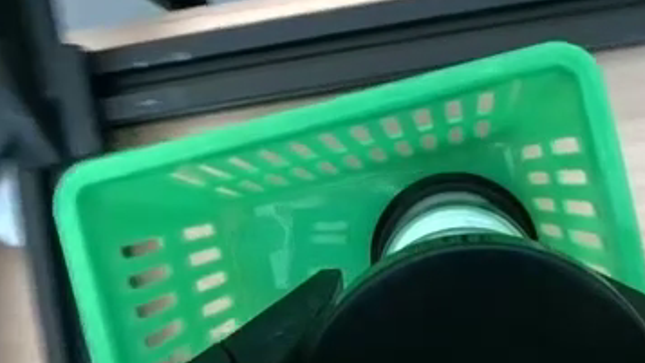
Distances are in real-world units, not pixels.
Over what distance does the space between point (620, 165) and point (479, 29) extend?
0.058 m

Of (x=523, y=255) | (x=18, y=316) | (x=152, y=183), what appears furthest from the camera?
(x=18, y=316)

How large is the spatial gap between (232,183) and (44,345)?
0.070 metres

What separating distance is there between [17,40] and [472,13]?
0.109m

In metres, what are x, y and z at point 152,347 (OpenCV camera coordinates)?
(-0.037, 0.037, 0.136)

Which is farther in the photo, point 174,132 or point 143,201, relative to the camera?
point 174,132

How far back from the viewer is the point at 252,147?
4.54 inches

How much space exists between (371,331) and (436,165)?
0.329 ft

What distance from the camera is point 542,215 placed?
14.2 centimetres

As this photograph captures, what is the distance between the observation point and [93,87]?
0.159 meters

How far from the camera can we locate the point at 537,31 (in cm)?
14.0

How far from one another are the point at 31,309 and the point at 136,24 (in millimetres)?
92

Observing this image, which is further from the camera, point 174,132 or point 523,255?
point 174,132

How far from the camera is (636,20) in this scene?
0.135m

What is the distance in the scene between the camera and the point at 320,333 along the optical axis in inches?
2.62

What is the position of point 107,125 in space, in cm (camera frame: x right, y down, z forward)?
(-5.6, -1.5, 16.3)

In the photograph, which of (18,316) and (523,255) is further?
(18,316)

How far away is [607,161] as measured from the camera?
101 mm

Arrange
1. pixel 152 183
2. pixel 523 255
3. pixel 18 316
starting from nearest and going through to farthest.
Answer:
pixel 523 255
pixel 152 183
pixel 18 316

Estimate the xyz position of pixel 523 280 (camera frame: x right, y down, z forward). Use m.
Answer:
(0.022, 0.011, 0.062)

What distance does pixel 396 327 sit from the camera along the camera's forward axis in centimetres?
6.4

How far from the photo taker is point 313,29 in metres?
0.151

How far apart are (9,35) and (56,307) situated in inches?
2.77
